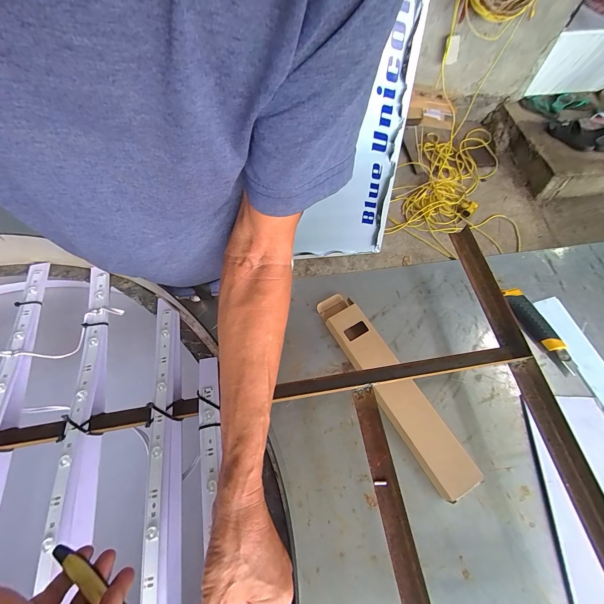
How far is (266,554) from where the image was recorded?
0.24m

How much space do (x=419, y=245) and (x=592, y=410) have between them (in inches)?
45.46

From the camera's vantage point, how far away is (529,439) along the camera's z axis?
0.45 m

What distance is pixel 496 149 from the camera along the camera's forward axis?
67.36 inches

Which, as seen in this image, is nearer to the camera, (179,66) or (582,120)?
(179,66)

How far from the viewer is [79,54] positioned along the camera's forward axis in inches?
5.73

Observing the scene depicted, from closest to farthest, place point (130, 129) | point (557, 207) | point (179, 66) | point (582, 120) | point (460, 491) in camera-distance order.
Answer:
point (179, 66), point (130, 129), point (460, 491), point (582, 120), point (557, 207)

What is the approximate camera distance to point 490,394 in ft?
1.59

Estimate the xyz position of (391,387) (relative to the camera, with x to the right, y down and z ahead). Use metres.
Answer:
(0.139, 0.132, 0.457)

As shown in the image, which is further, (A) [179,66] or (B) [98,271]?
(B) [98,271]

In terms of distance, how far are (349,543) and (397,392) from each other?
21.2 cm

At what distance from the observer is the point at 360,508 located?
41.6 cm

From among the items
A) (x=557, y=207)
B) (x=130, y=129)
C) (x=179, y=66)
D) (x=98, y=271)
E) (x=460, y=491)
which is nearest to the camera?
(x=179, y=66)

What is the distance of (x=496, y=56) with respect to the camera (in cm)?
142.9

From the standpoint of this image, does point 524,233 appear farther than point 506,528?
Yes

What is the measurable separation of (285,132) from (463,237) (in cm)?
43.3

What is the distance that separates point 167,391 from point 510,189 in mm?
2016

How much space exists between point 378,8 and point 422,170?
5.642ft

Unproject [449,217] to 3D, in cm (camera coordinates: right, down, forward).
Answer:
(78.9, -44.9, 157.6)

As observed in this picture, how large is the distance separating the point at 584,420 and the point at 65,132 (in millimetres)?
726

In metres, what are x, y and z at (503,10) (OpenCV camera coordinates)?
(0.832, -1.202, 1.217)

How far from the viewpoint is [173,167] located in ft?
0.69

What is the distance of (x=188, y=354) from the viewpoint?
0.43 meters
